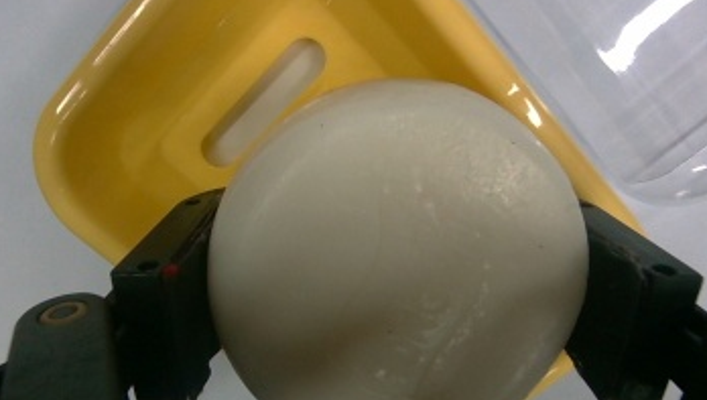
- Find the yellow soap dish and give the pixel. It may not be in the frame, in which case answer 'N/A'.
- (163, 94)
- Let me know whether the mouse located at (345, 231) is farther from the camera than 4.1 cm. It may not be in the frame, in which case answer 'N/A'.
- N/A
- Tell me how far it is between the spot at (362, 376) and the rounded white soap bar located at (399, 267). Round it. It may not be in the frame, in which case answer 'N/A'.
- around 2 cm
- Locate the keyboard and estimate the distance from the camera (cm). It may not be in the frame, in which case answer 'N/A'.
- N/A
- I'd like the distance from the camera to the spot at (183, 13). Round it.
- around 9 cm
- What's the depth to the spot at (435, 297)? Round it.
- around 7 cm
